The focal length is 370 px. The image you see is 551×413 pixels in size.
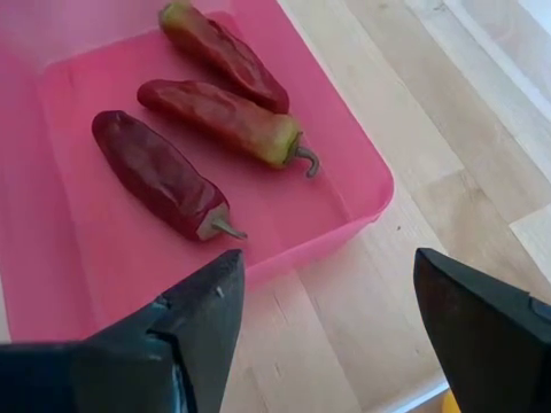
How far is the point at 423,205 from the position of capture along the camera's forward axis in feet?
0.825

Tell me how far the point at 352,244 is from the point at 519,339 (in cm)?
18.1

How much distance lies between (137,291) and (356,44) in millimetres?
254

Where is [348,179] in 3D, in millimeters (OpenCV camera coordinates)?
(46, -17, 233)

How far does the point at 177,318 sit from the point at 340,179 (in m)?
0.190

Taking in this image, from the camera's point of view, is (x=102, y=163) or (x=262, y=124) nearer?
(x=262, y=124)

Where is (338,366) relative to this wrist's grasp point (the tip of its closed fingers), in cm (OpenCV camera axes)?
(2.1, 7.3, 10.6)

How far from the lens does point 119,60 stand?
310mm

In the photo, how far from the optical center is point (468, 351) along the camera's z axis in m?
0.077

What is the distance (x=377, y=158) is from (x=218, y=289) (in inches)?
5.21

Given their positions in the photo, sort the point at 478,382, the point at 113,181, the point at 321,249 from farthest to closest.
the point at 113,181, the point at 321,249, the point at 478,382

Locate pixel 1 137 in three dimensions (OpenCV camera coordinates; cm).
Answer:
(-15.7, -4.0, 22.0)

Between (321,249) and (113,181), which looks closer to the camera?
(321,249)

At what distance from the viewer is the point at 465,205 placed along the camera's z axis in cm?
25.1

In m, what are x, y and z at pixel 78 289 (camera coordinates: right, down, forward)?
(-0.118, 0.050, 0.228)

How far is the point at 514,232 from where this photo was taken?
0.794ft

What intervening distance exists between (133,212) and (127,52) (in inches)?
5.75

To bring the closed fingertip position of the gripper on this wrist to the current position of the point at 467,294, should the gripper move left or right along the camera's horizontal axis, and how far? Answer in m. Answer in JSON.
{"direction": "right", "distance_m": 0.025}

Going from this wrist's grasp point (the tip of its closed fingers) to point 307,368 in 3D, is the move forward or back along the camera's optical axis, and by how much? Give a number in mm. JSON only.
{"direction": "forward", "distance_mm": 106}

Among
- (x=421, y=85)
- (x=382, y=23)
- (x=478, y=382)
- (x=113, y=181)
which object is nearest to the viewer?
(x=478, y=382)

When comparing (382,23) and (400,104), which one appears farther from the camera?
(382,23)

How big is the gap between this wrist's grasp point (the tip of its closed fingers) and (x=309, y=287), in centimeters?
12.8

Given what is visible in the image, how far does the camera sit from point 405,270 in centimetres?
23.5

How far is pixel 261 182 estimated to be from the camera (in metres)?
0.259

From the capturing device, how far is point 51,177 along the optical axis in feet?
0.854

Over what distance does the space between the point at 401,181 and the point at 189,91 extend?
15.8 centimetres

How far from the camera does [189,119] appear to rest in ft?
0.828
